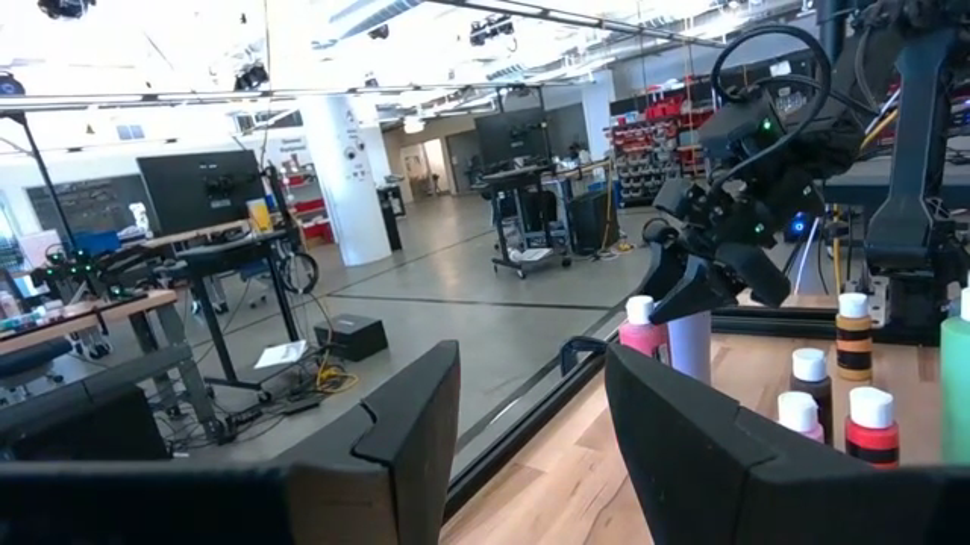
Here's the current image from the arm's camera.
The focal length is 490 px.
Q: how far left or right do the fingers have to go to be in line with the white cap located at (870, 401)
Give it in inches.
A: Roughly 11.1 in to the right for the white cap located at (870, 401).
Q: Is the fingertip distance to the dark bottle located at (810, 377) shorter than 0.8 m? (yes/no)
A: yes
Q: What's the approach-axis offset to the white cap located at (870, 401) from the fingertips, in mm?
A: Looks like 222 mm.
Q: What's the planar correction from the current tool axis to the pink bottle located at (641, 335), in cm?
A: To center the pink bottle located at (641, 335) on the tool axis, the gripper moves 14.1 cm to the right and 16.7 cm down.
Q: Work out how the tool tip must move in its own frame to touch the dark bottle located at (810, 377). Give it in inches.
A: Measured from the fingertips in the gripper frame, the dark bottle located at (810, 377) lies 10.6 in to the right, 6.8 in down and 10.8 in forward.
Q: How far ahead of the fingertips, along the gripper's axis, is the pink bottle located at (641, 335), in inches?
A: 13.6 in more.
